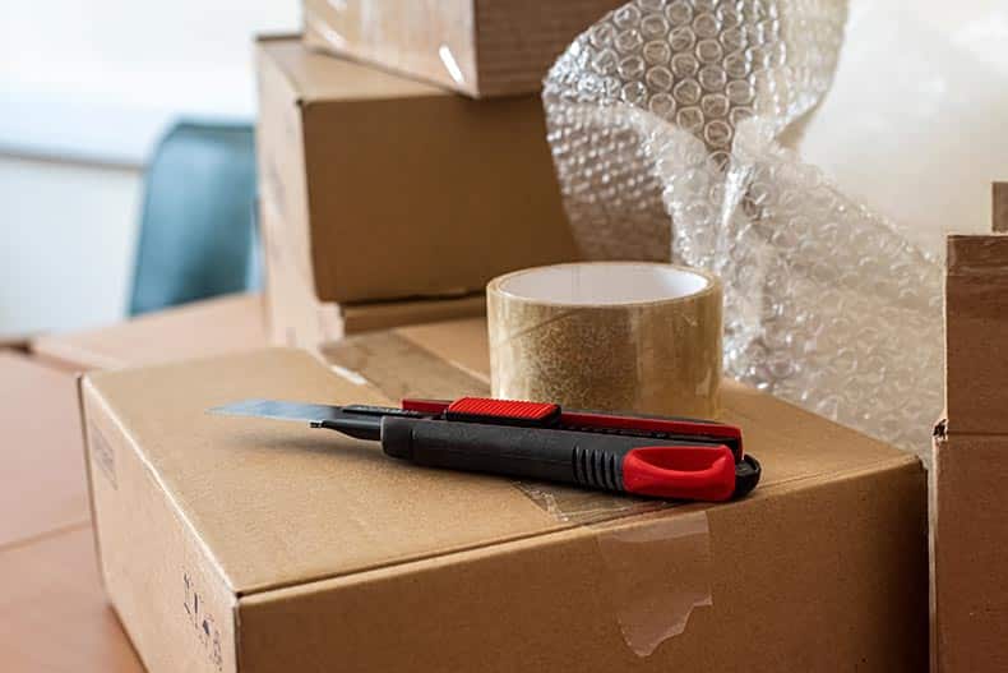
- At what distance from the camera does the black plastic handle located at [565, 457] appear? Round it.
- 33 in
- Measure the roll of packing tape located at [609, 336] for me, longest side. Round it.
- 4 in
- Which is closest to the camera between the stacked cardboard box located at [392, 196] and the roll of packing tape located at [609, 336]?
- The roll of packing tape
